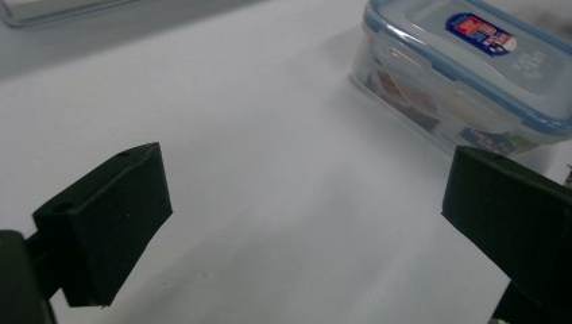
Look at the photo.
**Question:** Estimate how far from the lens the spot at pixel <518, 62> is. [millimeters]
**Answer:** 159 millimeters from the camera.

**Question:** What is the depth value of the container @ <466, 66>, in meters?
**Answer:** I'd say 0.151 meters.

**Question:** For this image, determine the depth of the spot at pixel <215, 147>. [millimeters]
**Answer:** Its depth is about 155 millimeters.

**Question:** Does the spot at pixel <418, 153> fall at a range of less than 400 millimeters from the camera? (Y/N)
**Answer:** Y

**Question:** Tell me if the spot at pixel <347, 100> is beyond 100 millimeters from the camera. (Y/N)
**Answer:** Y

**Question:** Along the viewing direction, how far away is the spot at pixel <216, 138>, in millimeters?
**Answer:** Close to 159 millimeters.

